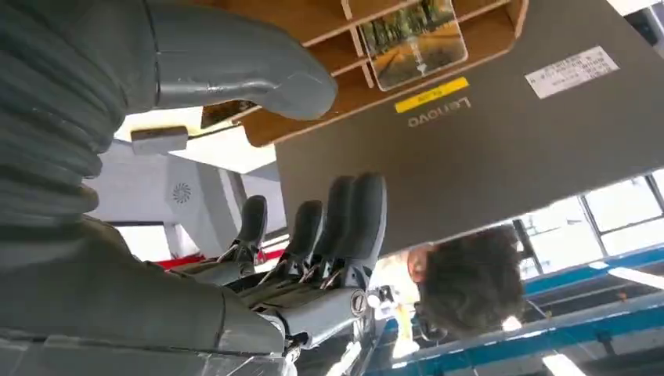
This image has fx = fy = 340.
<question>What depth does the camera see the spot at x=324, y=48 at?
(A) 13 inches (B) 7 inches (C) 25 inches (D) 4 inches</question>
<answer>B</answer>
<question>Quick one: depth of the spot at x=481, y=19?
(A) 8 inches (B) 4 inches (C) 16 inches</question>
<answer>A</answer>
<question>depth of the spot at x=315, y=20
(A) 6 inches (B) 3 inches</question>
<answer>A</answer>
<question>Estimate, in the real 3D scene, the distance from the spot at x=315, y=20 to the spot at x=324, y=48. I need it in inches. Roughly is fine.</question>
<answer>1 inch</answer>
